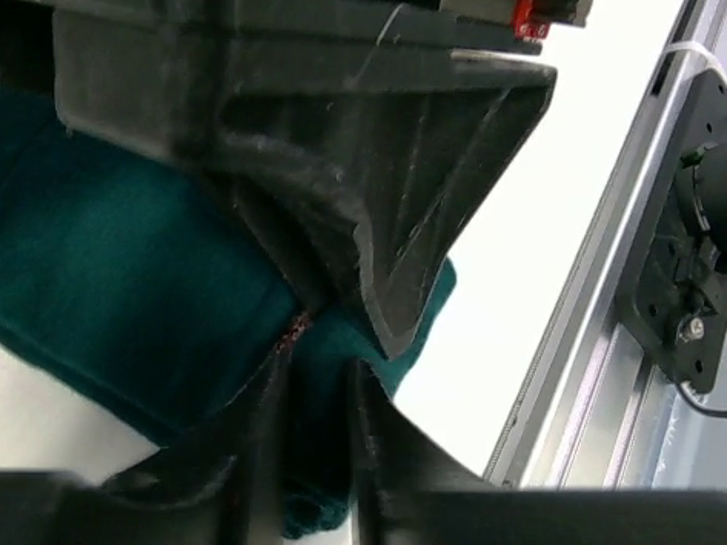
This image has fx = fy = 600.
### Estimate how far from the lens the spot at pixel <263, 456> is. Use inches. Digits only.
3.4

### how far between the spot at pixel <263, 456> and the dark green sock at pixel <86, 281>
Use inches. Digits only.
3.2

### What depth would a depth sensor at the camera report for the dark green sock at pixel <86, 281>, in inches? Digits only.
5.7

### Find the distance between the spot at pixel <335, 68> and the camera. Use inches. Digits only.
2.5

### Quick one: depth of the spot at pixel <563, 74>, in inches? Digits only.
11.7

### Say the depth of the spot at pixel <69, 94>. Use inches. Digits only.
2.4

